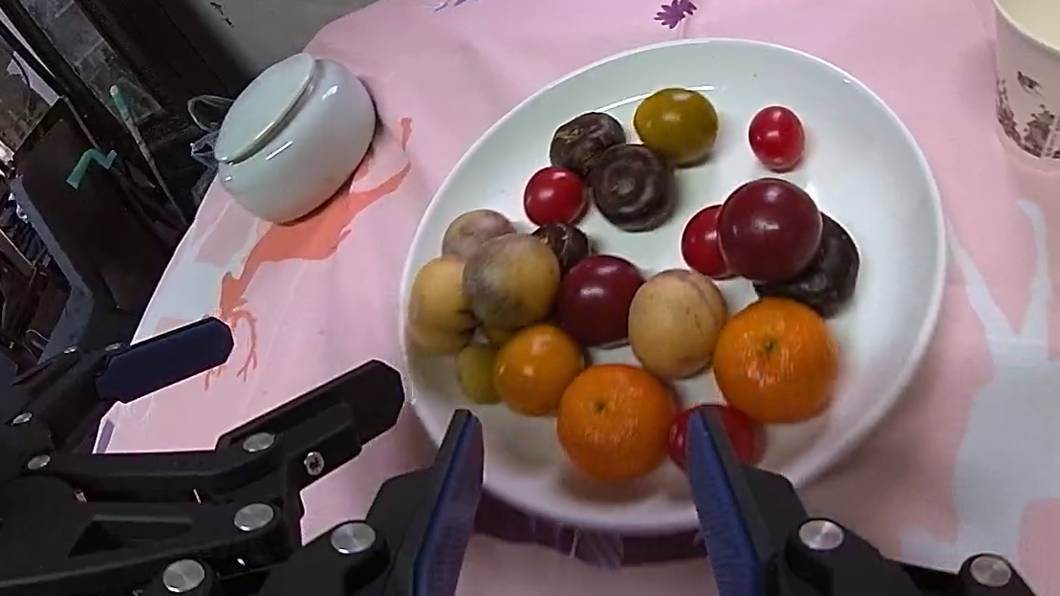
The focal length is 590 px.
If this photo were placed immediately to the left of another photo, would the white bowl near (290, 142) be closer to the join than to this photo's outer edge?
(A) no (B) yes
(A) no
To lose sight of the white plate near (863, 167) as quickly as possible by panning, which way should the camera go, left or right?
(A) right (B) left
(B) left
